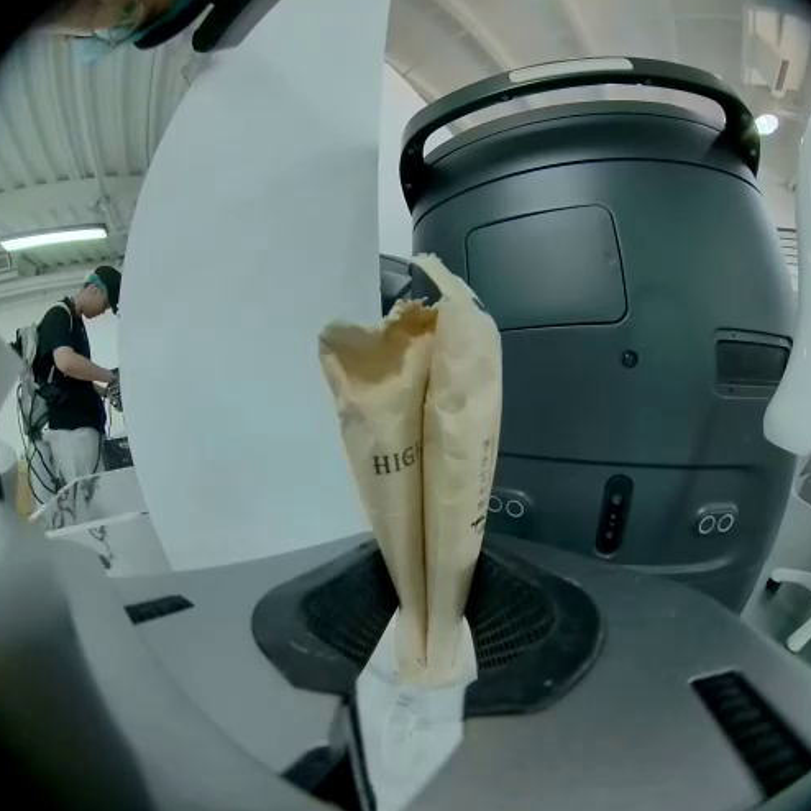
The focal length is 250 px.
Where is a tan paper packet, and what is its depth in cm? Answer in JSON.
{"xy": [463, 396], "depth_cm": 6.0}
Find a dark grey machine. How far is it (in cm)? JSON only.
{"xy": [609, 230], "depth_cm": 17.5}
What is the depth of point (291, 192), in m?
0.18
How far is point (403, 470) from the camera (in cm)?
6.5
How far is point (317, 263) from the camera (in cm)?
21.1
